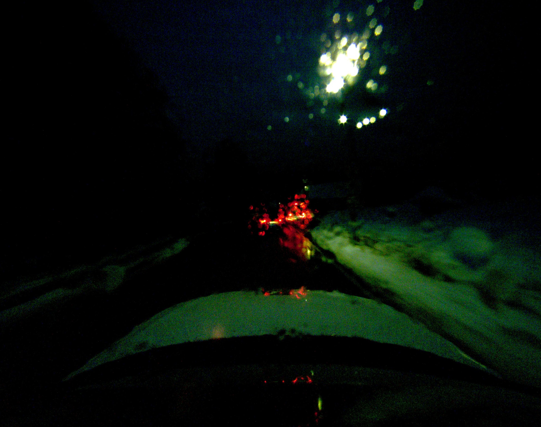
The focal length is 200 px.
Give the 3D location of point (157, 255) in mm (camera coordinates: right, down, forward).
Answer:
(-4859, 1770, 8414)

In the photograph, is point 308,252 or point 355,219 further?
point 355,219

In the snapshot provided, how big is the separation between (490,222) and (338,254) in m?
7.82

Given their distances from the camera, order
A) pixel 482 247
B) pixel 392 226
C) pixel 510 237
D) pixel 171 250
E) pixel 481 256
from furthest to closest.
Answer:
pixel 392 226
pixel 171 250
pixel 510 237
pixel 482 247
pixel 481 256

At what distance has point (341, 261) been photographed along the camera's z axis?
19.9ft

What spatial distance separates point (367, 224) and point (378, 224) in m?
0.72

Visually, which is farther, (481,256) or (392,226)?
(392,226)

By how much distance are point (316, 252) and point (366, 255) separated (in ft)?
6.42

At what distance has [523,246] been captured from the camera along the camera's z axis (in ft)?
17.5

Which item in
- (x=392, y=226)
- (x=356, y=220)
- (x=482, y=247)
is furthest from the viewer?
(x=356, y=220)

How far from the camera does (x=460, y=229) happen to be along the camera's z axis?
8374 millimetres

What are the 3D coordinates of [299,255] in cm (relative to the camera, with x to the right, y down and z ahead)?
(90, 152, 728)

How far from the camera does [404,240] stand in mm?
7354

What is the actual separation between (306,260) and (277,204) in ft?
223

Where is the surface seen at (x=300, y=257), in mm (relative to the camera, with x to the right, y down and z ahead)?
(905, 1545, 6976)

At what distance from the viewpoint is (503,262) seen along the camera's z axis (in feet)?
14.5

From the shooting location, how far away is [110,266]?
22.7 feet

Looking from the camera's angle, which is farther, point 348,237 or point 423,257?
point 348,237

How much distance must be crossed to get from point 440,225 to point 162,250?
44.1 feet

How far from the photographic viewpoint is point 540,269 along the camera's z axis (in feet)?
12.9

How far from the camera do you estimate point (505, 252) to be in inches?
198

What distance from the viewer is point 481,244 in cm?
593

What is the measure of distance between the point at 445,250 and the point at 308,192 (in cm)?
6761
